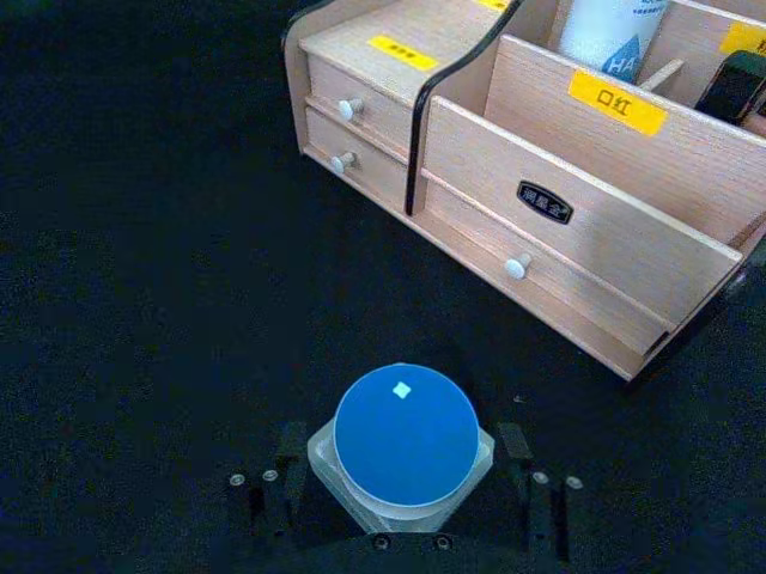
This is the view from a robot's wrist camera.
Any idea how wide the round blue lid is?
A. 5 centimeters
B. 25 centimeters
C. 11 centimeters
A
What is the distance between the camera and the bottle at <607, 35>?
A. 83 centimeters
B. 156 centimeters
C. 44 centimeters
D. 23 centimeters
D
Distance of the round blue lid from the lens?
A. 36 centimeters
B. 17 centimeters
C. 25 centimeters
B
